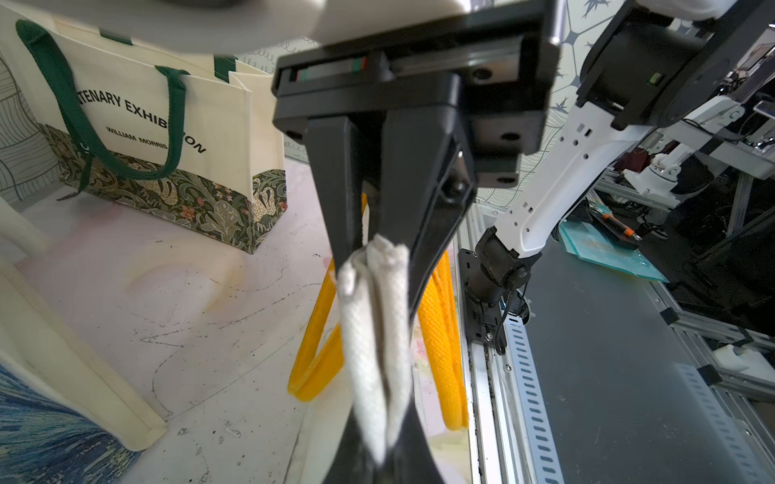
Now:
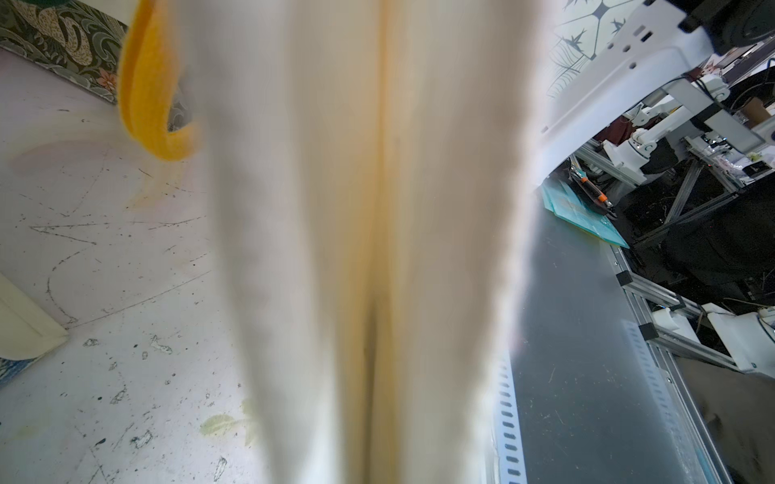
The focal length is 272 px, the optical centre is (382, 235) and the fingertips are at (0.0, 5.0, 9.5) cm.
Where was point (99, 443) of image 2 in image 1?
out of view
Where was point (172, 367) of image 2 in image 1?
[242, 449]
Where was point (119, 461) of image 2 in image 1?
out of view
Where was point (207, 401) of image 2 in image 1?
[270, 480]
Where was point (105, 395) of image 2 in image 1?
[194, 477]
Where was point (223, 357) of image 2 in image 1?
[279, 437]
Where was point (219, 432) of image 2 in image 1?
out of view
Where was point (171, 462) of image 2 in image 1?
out of view
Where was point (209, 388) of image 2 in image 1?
[270, 467]
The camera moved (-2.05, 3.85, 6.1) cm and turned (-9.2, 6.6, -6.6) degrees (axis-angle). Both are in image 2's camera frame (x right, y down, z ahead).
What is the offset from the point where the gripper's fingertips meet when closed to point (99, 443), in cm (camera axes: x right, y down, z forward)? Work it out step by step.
Match in image 1: out of view, so can't triangulate
Depth ≈ 20.4 cm
Right of the camera ≈ -21.3 cm
Down from the camera ≈ 14.7 cm
Offset = (right, down, depth) − fingertips = (-21.3, 14.7, 20.4) − (0.0, 5.0, 9.5) = (-21.3, 9.7, 10.9) cm
Would closing now pinch that exact spot? no
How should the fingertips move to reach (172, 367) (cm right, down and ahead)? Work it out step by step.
Match in image 1: (242, 449)
Lens distortion: small
Corrected for the turn = (242, 449) rotated by (9.2, -6.6, 6.6) degrees = (196, 380)
Shift in x = 196 − 172 = 24 px
Pixels from centre = 196 − 382 = -186 px
Depth = (focal length × move right − pixels from centre × move ahead) / shift = (272 × (-2.05) − (-186) × 6.1) / 24 = (-557.6 − (-1134.6)) / 24 = 577 / 24 = 24.0 cm
Right of the camera ≈ -18.6 cm
Down from the camera ≈ 11.0 cm
Offset = (right, down, depth) − fingertips = (-18.6, 11.0, 24.0) − (0.0, 5.0, 9.5) = (-18.6, 6.0, 14.5) cm
Would closing now pinch that exact spot? no
